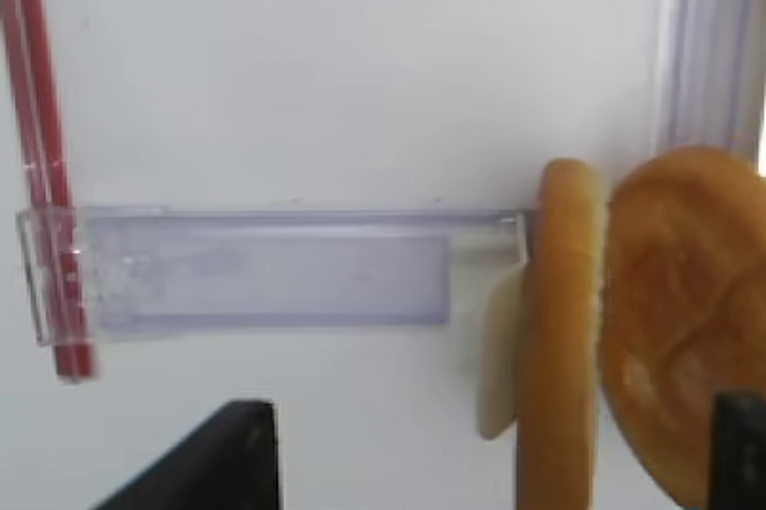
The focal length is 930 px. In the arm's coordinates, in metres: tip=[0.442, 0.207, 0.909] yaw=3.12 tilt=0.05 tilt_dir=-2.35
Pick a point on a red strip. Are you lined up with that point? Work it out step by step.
Red strip: pixel (39, 160)
Spot straight below the gripper: (468, 182)
Offset right in the picture ≈ -0.114 m
Offset up in the picture ≈ 0.006 m
Picture right, in the arm's axes = (cos(yaw), sin(yaw)) = (cos(3.12), sin(3.12)) = (-1.000, 0.022)
Picture up, in the arm's axes = (-sin(yaw), cos(yaw)) = (-0.022, -1.000)
Move = offset right × picture right + offset up × picture up = -0.114 × (-1.000, 0.022) + 0.006 × (-0.022, -1.000) = (0.114, -0.009) m
Goal = tip + move = (0.442, 0.207) + (0.114, -0.009) = (0.556, 0.198) m
Distance to move = √(0.114² + (-0.009)²) = 0.114 m
Lined up (within 0.02 m)? 0.114 ≥ 0.02, so no
